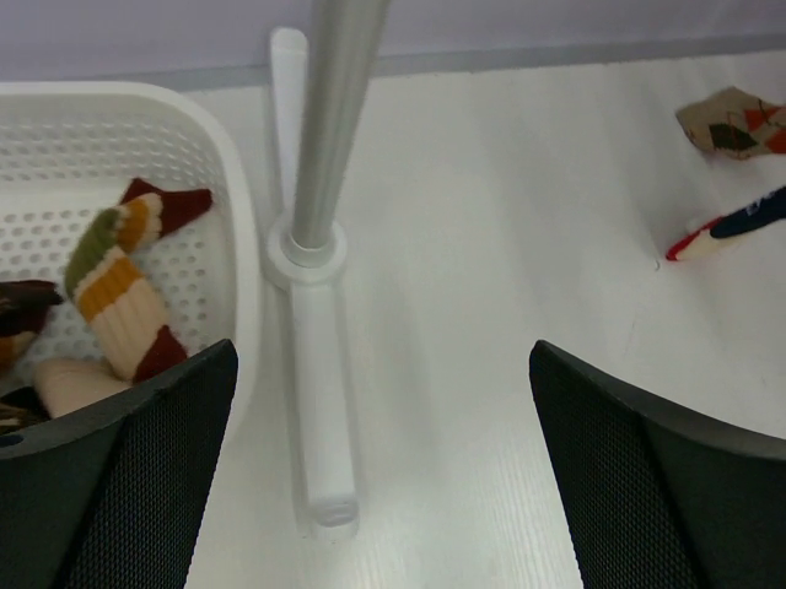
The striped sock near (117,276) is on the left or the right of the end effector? left
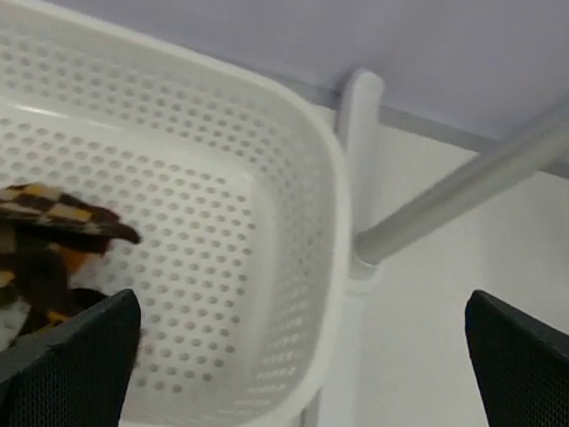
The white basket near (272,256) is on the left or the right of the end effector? left
